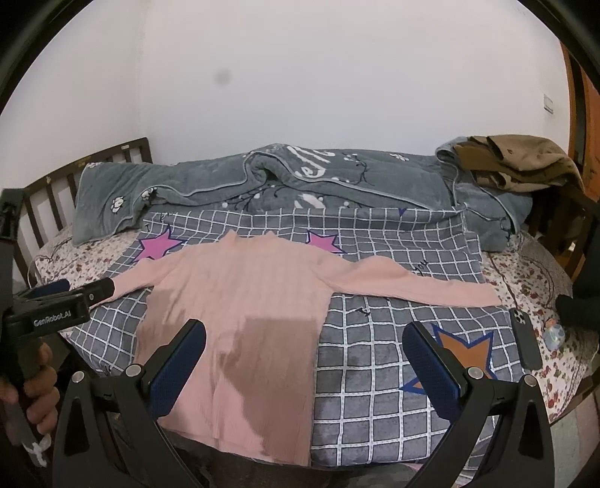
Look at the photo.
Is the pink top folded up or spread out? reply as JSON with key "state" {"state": "spread out"}
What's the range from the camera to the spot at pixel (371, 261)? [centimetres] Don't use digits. Forty-five centimetres
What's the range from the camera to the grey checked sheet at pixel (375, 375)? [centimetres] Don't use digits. Twenty-eight centimetres
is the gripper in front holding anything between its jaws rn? No, nothing between the jaws.
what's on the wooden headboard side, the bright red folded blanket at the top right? It's brown, not red.
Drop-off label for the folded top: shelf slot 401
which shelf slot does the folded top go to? The folded top goes to shelf slot 401.
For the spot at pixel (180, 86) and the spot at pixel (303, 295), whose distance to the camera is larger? The spot at pixel (180, 86)
